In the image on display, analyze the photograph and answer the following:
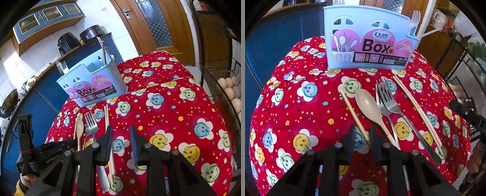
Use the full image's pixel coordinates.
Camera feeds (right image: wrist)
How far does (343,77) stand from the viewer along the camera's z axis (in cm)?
15.7

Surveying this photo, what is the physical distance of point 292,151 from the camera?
86mm

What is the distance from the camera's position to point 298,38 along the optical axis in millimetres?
422

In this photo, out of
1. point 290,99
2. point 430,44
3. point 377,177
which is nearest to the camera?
point 377,177

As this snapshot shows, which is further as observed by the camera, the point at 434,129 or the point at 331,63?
the point at 331,63

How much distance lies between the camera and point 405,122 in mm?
138

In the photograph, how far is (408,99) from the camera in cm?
16.4

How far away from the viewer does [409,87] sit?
0.597ft

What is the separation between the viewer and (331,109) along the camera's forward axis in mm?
133

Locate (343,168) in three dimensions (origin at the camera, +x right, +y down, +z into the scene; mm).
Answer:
(-24, 79, 92)

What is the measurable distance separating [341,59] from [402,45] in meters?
0.123

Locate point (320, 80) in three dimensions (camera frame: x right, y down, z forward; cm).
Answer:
(-7.5, -3.9, 14.6)

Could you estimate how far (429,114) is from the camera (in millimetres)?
152

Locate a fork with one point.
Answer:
[414,19]

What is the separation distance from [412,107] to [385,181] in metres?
0.132

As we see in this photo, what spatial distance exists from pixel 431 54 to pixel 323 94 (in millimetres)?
1114

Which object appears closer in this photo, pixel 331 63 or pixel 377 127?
pixel 377 127

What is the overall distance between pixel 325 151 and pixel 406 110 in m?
0.139

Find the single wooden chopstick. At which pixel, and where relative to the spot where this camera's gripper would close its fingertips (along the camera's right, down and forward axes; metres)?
[355,116], offset (-0.011, -0.016, 0.000)
